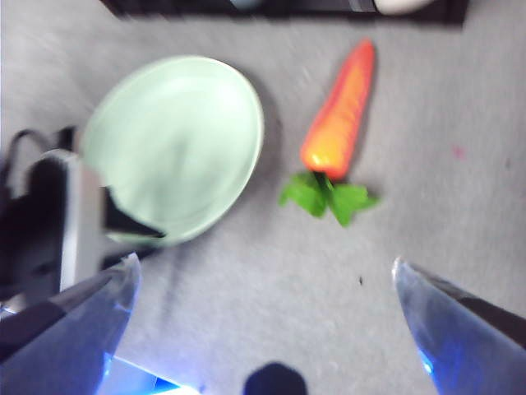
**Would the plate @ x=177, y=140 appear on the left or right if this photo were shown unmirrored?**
left

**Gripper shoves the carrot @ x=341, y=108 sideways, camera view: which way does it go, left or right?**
right

